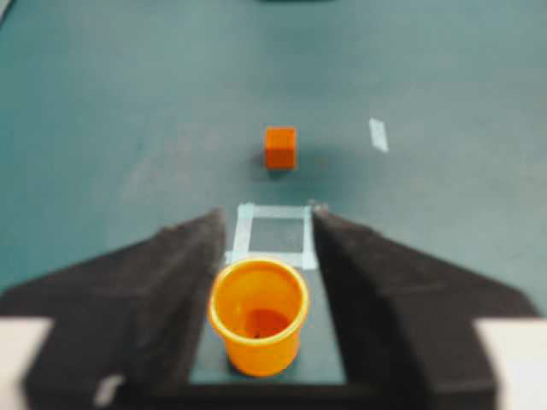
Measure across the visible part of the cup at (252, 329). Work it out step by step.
True size: about 7.0 cm
Opposite edges: (242, 372), (270, 260)
Size in the image = sqrt((270 - 242)^2 + (372 - 260)^2) = 115 px
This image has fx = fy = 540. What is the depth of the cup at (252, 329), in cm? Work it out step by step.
Distance from the camera = focal length * true size / size in the image = 540 * 7.0 / 115 = 32.9 cm
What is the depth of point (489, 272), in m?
0.368
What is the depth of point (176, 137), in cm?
49.3
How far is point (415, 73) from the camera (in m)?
0.544
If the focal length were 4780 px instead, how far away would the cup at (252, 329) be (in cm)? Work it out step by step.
Distance from the camera = focal length * true size / size in the image = 4780 * 7.0 / 115 = 291.0 cm
